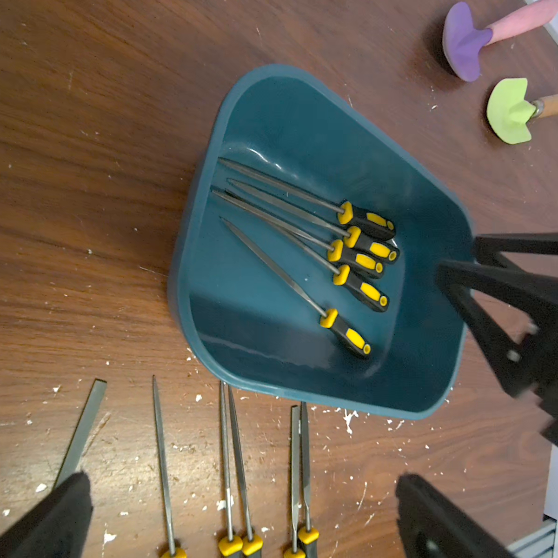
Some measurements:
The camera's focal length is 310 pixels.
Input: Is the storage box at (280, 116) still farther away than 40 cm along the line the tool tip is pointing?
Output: no
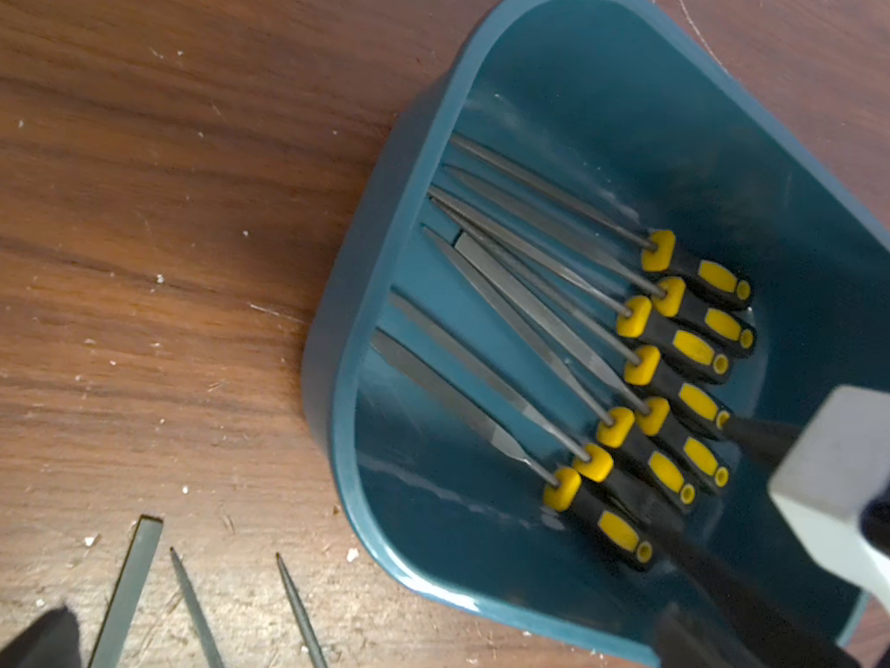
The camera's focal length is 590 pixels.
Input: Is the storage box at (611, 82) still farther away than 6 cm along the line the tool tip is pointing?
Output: yes
